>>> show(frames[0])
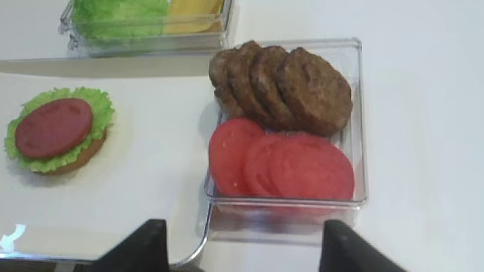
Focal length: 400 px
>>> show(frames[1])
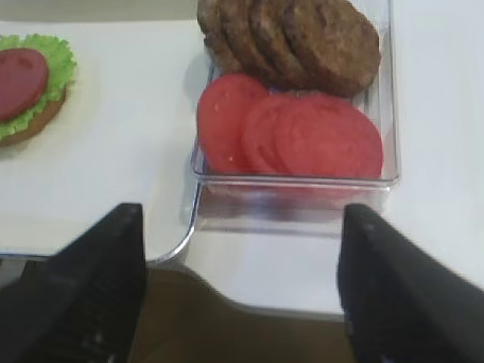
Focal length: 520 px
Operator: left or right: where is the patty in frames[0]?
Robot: right
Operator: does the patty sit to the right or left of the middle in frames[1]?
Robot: right
